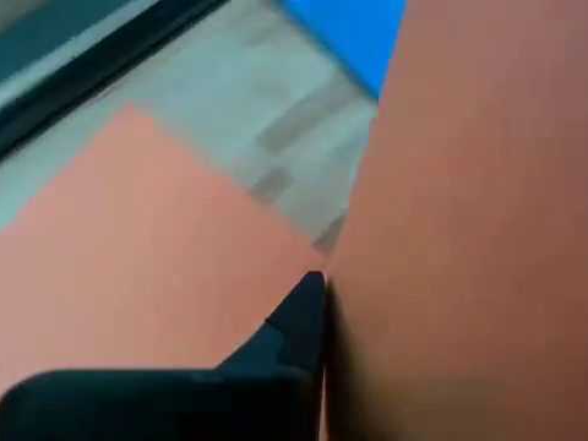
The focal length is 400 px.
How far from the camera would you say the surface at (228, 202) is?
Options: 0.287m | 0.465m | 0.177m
0.287m

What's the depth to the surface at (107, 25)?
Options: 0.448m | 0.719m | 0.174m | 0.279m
0.279m

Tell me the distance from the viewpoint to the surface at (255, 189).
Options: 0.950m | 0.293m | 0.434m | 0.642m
0.293m

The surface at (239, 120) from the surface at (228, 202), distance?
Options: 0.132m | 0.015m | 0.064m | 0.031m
0.064m

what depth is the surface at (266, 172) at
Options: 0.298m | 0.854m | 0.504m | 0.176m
0.298m

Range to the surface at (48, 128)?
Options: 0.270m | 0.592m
0.270m

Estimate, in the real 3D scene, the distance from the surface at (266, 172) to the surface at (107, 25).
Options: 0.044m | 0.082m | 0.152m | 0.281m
0.152m

